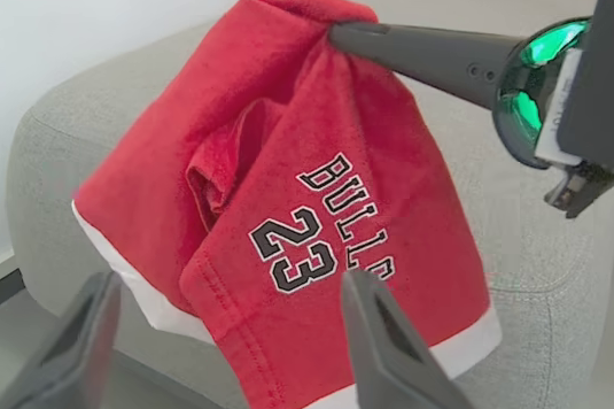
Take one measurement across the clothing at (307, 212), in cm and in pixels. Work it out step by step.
Actual size ≈ 16.2 cm
Endpoints: (142, 310), (432, 139)
Size in pixels = sqrt((432 - 142)^2 + (310 - 139)^2) = 337 px
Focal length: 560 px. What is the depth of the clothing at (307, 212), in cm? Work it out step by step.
Distance from the camera = focal length * actual size / size in pixels = 560 * 16.2 / 337 = 26.9 cm
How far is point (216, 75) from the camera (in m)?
0.25
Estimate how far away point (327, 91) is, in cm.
25.0
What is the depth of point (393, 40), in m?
0.23
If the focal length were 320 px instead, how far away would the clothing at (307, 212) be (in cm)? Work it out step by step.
Distance from the camera = focal length * actual size / size in pixels = 320 * 16.2 / 337 = 15.4 cm
